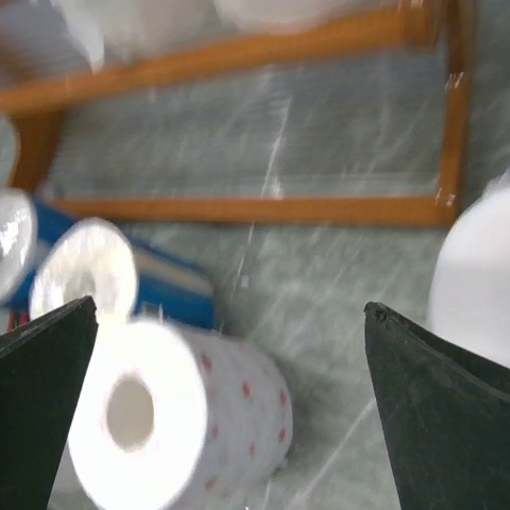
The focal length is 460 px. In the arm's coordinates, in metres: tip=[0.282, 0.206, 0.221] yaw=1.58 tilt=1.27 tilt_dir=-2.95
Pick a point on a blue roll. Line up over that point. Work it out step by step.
Blue roll: at (15, 231)
Going straight down, the gripper lands at: (390, 370)
Error right in the picture ≈ -0.281 m
Error up in the picture ≈ 0.124 m
Picture right, in the arm's axes = (cos(yaw), sin(yaw)) = (cos(1.58), sin(1.58)) = (-0.009, 1.000)
Picture up, in the arm's axes = (-sin(yaw), cos(yaw)) = (-1.000, -0.009)
Move = error right * picture right + error up * picture up = -0.281 * (-0.009, 1.000) + 0.124 * (-1.000, -0.009) = (-0.121, -0.282) m
New position = tip + move = (0.282, 0.206) + (-0.121, -0.282) = (0.161, -0.076) m
Distance to move = sqrt((-0.121)^2 + (-0.282)^2) = 0.307 m
Already lined up (within 0.02 m)? 0.307 >= 0.02, so no
